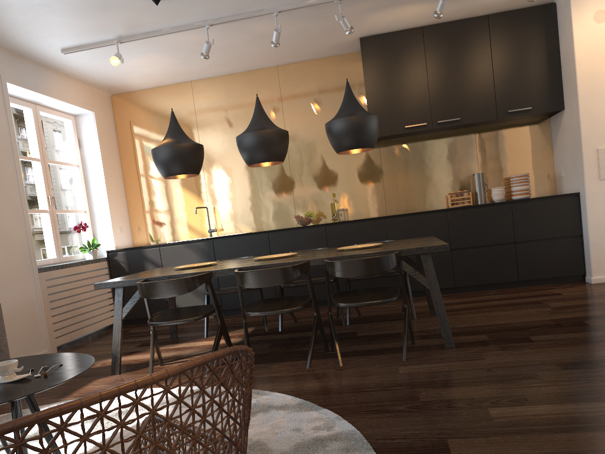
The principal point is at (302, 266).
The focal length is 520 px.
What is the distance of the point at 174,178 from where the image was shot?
4298mm

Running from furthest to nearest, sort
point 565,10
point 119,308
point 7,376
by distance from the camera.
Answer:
point 565,10 → point 119,308 → point 7,376

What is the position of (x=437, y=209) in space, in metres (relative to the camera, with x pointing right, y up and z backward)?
(1.44, 0.60, -5.57)

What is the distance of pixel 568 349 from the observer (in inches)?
121

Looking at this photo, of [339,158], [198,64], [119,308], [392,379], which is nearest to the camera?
[392,379]

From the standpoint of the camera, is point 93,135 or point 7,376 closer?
point 7,376

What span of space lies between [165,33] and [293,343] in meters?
3.01

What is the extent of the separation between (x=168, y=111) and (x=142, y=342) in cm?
301

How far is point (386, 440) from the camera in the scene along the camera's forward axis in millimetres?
2148

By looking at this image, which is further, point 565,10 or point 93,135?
point 93,135

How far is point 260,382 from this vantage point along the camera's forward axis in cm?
317

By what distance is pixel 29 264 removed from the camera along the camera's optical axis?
4709 mm

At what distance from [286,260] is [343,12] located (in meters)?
2.59

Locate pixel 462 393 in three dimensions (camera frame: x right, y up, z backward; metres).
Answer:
(0.79, -0.63, -2.57)

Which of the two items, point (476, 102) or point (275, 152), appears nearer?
point (275, 152)

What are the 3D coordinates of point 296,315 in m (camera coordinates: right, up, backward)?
(-0.06, -0.50, -5.33)

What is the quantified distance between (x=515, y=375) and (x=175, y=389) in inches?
77.0

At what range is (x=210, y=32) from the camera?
4.88 metres

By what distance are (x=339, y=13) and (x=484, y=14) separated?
1608 mm

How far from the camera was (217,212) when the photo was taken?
6433 millimetres

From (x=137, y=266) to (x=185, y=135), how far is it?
7.48ft

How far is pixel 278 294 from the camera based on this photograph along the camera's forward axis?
570cm

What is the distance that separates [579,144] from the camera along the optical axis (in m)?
5.00
